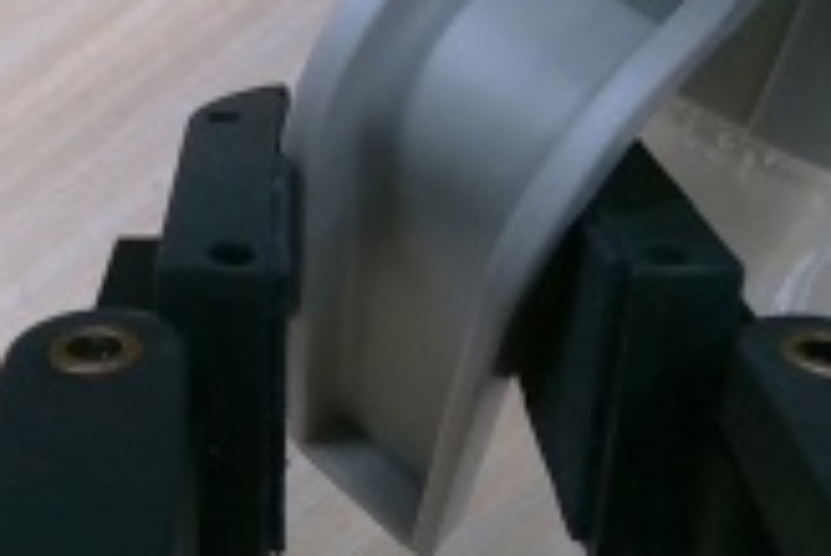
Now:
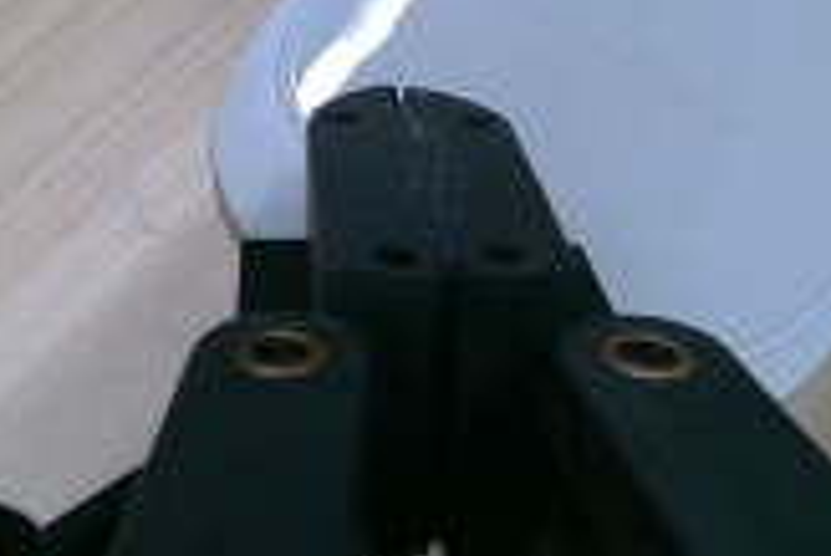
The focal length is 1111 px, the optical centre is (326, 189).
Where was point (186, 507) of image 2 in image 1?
on the gripper
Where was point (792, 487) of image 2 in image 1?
on the gripper
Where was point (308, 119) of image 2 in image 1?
moved
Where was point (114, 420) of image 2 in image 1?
hidden
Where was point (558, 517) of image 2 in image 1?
on the gripper
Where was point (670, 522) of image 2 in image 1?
on the gripper
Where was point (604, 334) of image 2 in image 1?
on the gripper
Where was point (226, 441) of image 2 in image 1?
on the gripper
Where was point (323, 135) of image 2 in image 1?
on the gripper
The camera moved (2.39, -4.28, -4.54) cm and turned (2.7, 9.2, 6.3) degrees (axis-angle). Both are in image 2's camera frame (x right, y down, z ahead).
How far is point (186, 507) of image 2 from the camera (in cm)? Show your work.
Same point in image 1: it moves with the camera, so can't triangulate
Estimated depth: about 6.2 cm
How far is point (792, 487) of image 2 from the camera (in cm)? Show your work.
Same point in image 1: it moves with the camera, so can't triangulate
Estimated depth: about 6.3 cm
